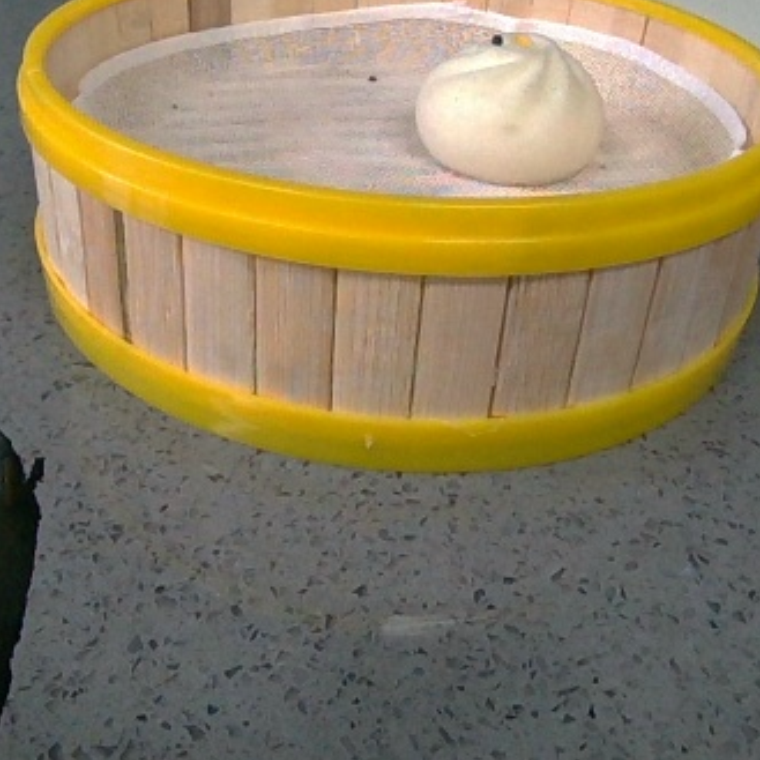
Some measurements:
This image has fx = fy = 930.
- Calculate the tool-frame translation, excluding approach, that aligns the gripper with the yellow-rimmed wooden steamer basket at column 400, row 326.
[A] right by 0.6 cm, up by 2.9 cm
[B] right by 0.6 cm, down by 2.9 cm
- B
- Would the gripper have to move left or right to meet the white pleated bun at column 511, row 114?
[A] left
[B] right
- B
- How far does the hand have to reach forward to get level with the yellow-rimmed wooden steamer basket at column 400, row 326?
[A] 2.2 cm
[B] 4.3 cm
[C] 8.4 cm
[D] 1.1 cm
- C
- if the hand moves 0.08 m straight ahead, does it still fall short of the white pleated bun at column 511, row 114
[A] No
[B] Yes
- B
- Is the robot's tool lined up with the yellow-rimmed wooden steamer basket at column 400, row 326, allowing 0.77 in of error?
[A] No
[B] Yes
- A
